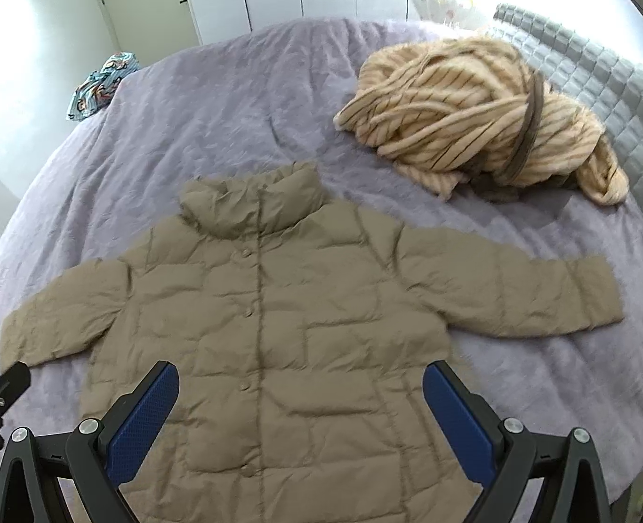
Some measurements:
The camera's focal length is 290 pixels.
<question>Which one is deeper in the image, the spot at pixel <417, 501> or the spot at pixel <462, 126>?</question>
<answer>The spot at pixel <462, 126></answer>
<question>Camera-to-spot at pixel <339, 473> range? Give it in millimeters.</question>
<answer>243 mm</answer>
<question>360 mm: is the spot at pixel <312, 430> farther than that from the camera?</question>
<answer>No</answer>
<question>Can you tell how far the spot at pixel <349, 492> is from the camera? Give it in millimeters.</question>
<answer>229 mm</answer>
